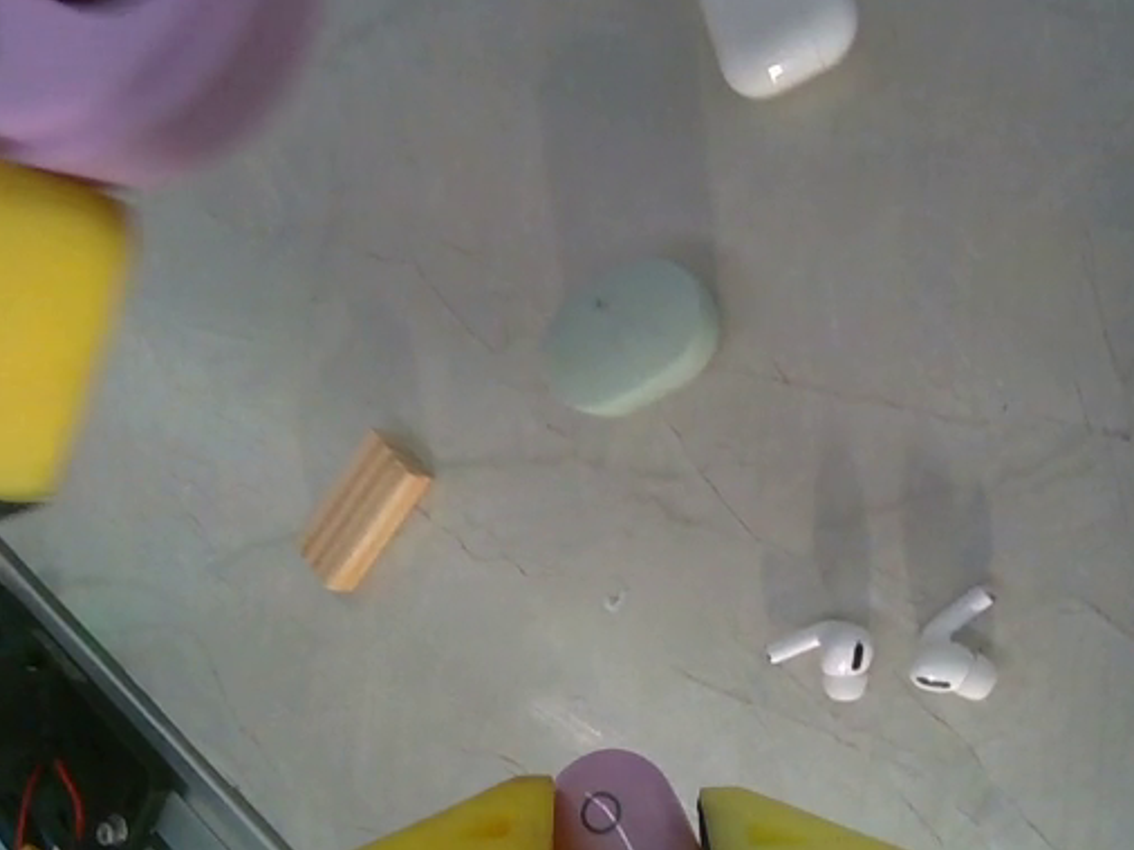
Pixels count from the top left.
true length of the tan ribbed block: 0.063 metres
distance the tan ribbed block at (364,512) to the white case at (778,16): 0.222 metres
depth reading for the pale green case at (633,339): 0.275 metres
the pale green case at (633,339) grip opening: 0.058 metres
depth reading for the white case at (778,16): 0.269 metres
